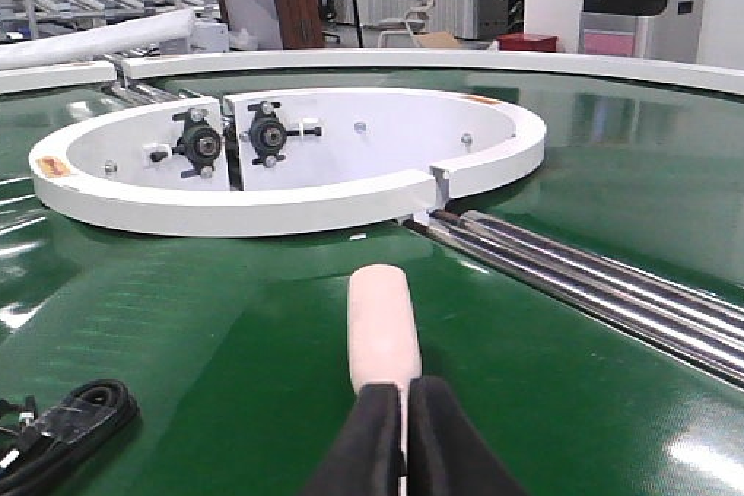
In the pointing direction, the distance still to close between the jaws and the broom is 25.8 cm.
